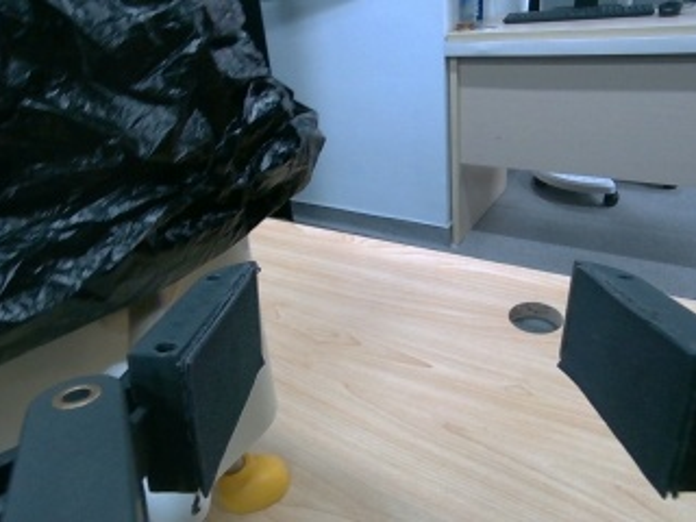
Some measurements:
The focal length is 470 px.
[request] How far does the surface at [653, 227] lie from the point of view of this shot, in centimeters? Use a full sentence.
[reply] The surface at [653, 227] sits 167.3 cm from the camera.
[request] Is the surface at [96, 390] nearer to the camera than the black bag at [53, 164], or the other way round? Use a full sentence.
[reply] In the comparison between the black bag at [53, 164] and the surface at [96, 390], the closer to the camera is the surface at [96, 390].
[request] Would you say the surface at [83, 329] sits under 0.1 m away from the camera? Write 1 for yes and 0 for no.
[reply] 0
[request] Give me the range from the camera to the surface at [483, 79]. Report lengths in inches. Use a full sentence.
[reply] The surface at [483, 79] sits 56.0 in from the camera.
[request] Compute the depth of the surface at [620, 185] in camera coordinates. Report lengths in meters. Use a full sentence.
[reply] In this image, the depth of the surface at [620, 185] is roughly 1.980 m.
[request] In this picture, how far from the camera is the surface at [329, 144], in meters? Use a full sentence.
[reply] From where the picture was taken, the surface at [329, 144] is about 1.856 m away.
